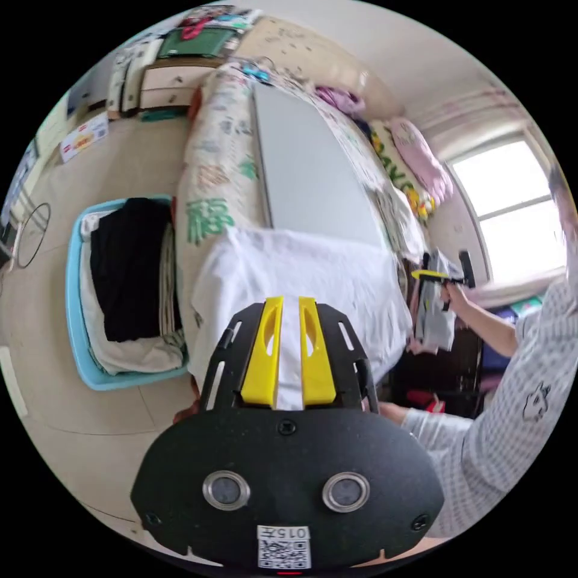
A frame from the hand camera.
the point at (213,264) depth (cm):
21
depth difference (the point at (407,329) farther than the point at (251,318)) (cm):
34
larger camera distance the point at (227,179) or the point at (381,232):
point at (381,232)
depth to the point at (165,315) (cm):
32
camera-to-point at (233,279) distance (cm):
22
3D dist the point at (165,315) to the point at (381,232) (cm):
69
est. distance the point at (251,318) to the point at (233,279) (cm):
14
